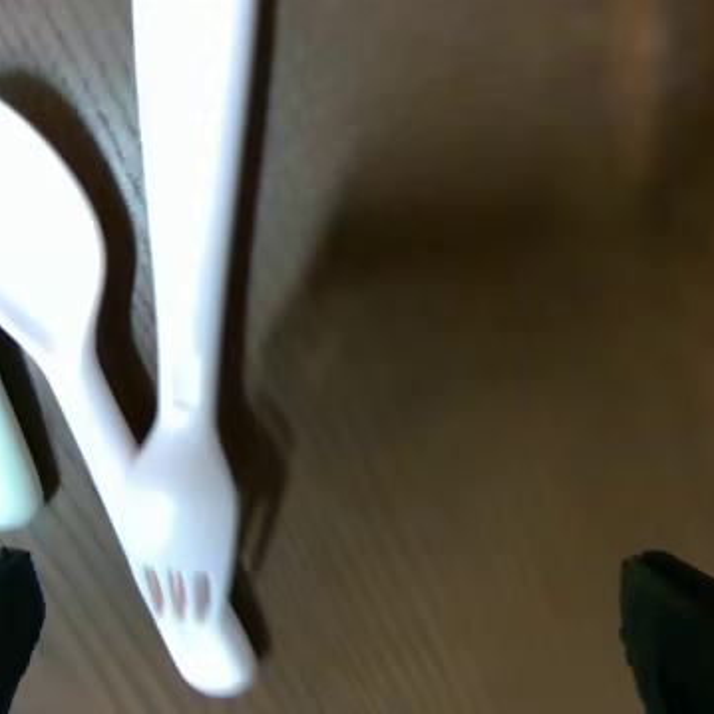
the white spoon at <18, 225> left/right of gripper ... Left.
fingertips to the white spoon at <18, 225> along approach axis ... 5.4 centimetres.
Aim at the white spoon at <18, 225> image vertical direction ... Up.
